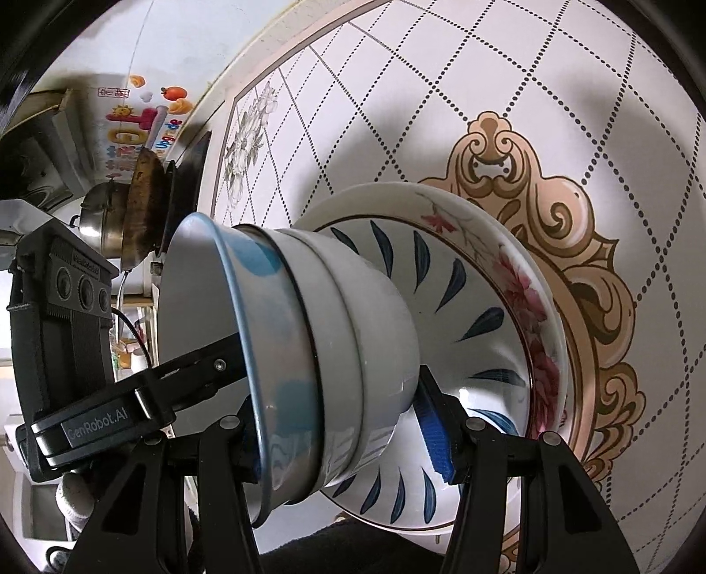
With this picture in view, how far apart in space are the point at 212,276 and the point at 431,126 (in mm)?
153

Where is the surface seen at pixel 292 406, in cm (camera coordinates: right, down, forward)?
(-1.6, 2.9, 6.9)

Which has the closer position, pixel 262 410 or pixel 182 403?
pixel 262 410

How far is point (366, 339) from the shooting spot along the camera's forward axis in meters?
0.09

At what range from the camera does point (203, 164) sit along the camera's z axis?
0.44 meters

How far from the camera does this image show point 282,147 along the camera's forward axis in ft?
0.79

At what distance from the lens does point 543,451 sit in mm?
60

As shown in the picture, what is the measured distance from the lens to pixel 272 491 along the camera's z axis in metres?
0.06

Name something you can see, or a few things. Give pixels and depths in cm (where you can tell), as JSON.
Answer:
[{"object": "blue-leaf plate", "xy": [477, 327]}, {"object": "gold ornament", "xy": [552, 199], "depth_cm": 9.7}, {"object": "pink-flower plate", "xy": [530, 283]}, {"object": "metal pot", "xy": [106, 221]}]

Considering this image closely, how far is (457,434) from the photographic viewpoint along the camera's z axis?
0.08 metres

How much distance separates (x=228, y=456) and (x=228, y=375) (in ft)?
0.17

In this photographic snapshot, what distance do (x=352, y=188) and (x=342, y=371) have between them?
0.331 feet

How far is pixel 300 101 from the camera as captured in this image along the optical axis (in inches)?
8.82

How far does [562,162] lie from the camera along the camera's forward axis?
90mm

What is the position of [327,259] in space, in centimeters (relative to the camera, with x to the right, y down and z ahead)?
(-0.8, -1.4, 9.6)

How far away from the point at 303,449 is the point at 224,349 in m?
0.06

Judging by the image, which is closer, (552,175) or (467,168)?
(552,175)

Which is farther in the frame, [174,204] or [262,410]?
[174,204]
